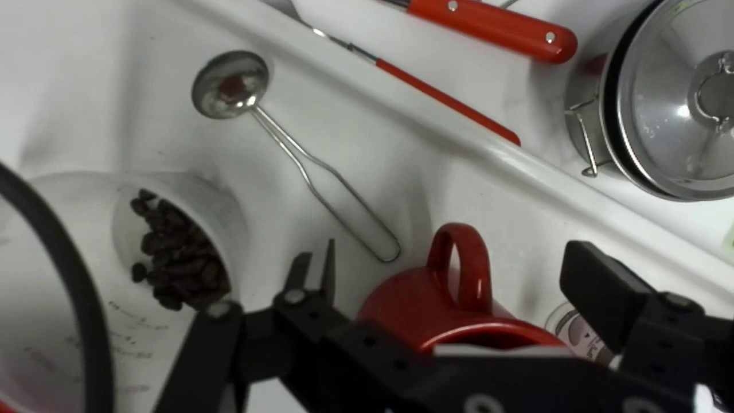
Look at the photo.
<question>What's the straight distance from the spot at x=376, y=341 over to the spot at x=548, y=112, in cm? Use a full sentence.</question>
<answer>As the crow flies, the spot at x=376, y=341 to the spot at x=548, y=112 is 17.6 centimeters.</answer>
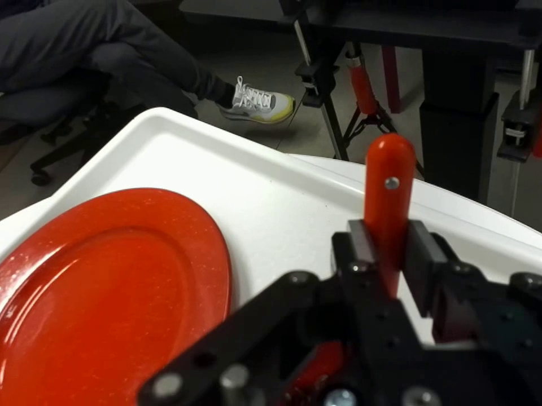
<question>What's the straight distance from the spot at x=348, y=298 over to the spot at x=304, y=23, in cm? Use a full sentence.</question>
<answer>As the crow flies, the spot at x=348, y=298 to the spot at x=304, y=23 is 33.8 centimeters.</answer>
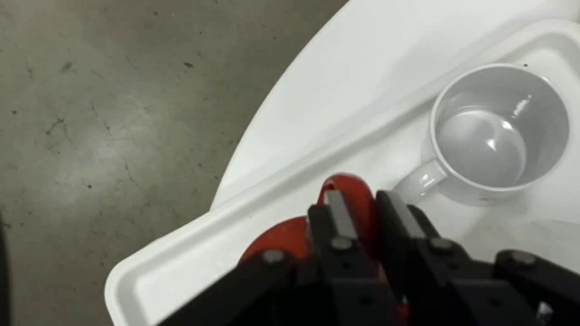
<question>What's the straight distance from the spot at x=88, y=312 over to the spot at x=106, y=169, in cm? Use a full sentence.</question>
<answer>As the crow flies, the spot at x=88, y=312 to the spot at x=106, y=169 is 41.0 centimeters.</answer>
